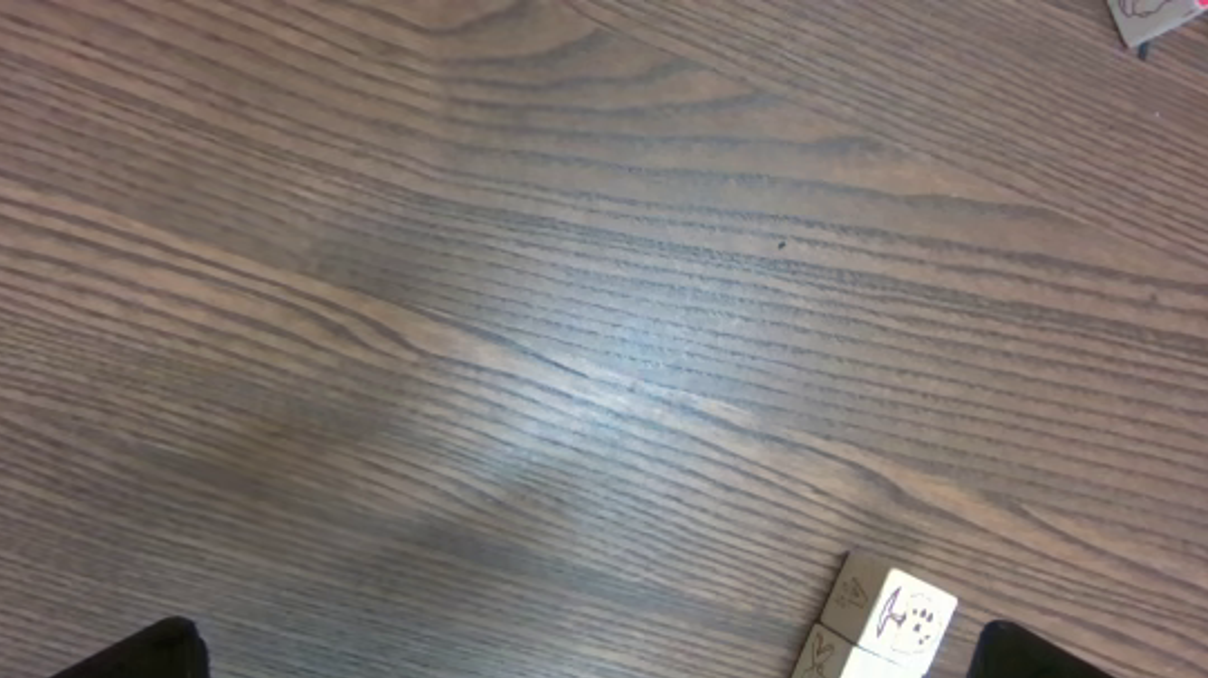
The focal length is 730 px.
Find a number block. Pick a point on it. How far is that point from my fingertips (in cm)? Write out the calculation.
Where the fingertips would meet: at (567, 662), depth ≈ 9.5 cm
Number block: at (889, 611), depth ≈ 25.5 cm
Ahead = object depth - fingertip depth = 25.5 - 9.5 = 16.0 cm
Right of the fingertips ≈ 11.2 cm
Down from the fingertips ≈ 3.9 cm
Distance = sqrt(ahead^2 + right^2 + down^2) = sqrt(16.0^2 + 11.2^2 + 3.9^2) = 19.9 cm
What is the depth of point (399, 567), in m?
0.257
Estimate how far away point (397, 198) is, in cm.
25.6
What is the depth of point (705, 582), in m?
0.275
